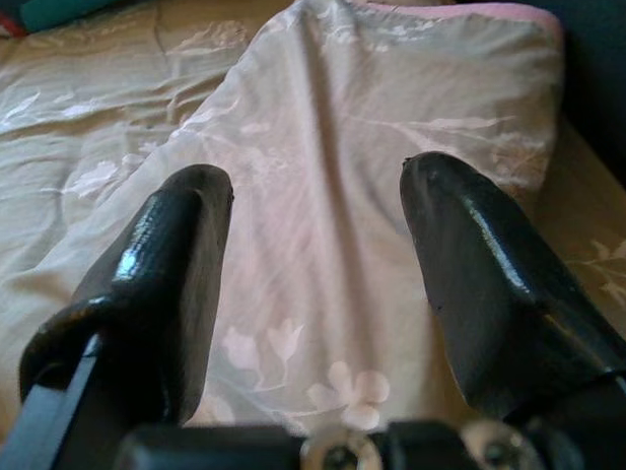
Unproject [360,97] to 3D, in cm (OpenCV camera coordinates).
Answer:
(4.4, -12.8, 38.3)

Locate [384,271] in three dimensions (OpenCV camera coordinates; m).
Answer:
(0.043, 0.023, 0.252)

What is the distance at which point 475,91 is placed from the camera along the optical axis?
0.355 meters

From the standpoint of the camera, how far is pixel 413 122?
0.348 metres

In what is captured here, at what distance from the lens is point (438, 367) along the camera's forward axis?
0.678 ft

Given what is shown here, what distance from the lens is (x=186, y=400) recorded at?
2.69 inches

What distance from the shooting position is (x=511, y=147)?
12.71 inches

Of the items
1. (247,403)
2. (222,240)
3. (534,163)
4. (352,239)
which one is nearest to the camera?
(222,240)

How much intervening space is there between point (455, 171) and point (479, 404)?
0.043 metres

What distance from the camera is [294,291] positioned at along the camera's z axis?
264mm

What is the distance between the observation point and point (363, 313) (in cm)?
23.9

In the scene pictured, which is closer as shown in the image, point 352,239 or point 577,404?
point 577,404

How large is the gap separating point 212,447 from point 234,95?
16.66 inches

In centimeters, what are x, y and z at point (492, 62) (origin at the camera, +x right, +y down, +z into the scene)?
(16.5, -15.9, 37.4)

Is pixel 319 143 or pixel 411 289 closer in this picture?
pixel 411 289

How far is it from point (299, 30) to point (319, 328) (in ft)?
1.161

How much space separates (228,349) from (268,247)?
79 millimetres

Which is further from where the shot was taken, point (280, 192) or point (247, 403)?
point (280, 192)

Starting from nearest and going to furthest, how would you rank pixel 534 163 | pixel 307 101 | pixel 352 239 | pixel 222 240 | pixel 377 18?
pixel 222 240, pixel 352 239, pixel 534 163, pixel 307 101, pixel 377 18

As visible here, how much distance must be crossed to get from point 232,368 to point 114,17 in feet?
2.599

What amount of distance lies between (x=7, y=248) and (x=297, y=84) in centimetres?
37.7

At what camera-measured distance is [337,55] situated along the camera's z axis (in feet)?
1.397

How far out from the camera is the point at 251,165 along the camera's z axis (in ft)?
1.168
